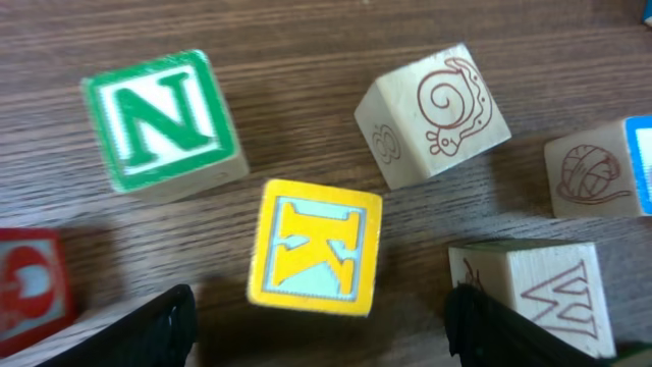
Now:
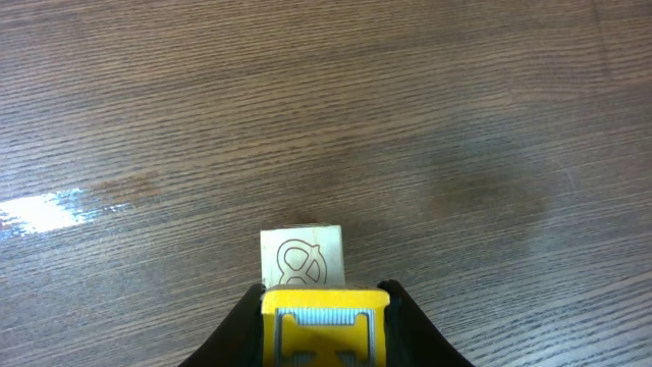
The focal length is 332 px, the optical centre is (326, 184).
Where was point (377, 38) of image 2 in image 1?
out of view
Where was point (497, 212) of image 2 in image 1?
out of view
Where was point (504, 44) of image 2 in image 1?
out of view
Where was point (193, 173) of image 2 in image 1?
out of view
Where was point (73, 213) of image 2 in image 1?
out of view
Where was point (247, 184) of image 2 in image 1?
out of view
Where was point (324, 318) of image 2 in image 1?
out of view
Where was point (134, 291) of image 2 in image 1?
out of view
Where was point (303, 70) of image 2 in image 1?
out of view
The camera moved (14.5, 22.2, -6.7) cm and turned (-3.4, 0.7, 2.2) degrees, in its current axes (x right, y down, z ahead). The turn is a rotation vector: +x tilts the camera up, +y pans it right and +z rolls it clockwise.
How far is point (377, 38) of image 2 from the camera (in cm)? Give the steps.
Same point in image 1: out of view, so can't triangulate
Depth by eye ≈ 19.5 cm
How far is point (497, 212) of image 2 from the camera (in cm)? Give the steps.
Same point in image 1: out of view, so can't triangulate
Depth by eye ≈ 19.7 cm
